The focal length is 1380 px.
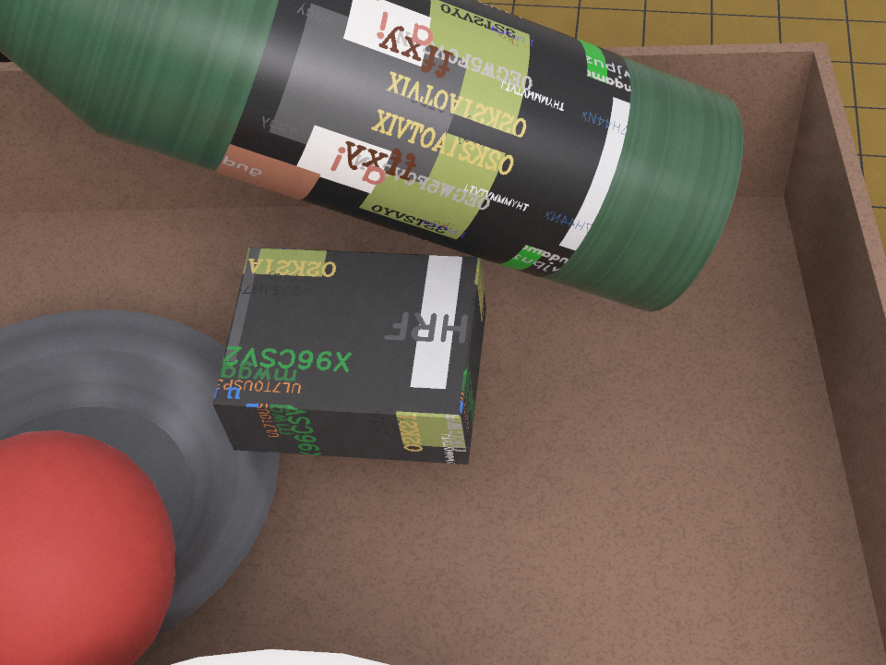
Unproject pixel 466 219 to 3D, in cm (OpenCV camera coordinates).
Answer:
(0.7, -3.4, 41.8)

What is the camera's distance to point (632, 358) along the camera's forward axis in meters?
0.50

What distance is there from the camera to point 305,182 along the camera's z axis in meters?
0.41

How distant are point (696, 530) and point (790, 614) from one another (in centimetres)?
4.1

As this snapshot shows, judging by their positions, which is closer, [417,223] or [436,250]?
[417,223]

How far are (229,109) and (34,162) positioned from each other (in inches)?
7.23

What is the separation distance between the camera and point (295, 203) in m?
0.56

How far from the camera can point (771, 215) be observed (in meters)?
0.55

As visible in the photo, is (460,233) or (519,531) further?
(519,531)

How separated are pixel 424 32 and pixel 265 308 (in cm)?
10.7

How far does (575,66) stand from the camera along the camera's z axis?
417mm

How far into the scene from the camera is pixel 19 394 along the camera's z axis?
0.49 meters

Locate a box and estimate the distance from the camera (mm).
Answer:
(353, 355), 436 mm

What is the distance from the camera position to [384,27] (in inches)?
15.55

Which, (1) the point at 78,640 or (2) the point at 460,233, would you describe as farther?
(2) the point at 460,233

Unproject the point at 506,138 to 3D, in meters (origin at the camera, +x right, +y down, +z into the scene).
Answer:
(0.019, -0.057, 0.405)

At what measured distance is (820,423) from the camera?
0.48 metres

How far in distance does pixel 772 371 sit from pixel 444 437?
0.442 feet
